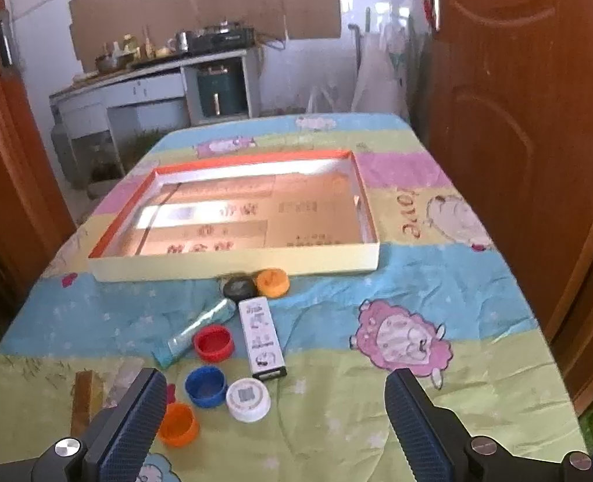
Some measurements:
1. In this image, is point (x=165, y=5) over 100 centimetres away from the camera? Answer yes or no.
Yes.
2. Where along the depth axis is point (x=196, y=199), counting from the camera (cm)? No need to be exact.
Approx. 47 centimetres.
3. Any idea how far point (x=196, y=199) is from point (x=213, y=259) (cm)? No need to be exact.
Approx. 17 centimetres.
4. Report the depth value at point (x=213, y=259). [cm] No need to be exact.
Approx. 33 centimetres.
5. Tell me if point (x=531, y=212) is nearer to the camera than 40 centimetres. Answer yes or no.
No.
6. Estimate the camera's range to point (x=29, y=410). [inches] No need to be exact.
Approx. 9 inches.
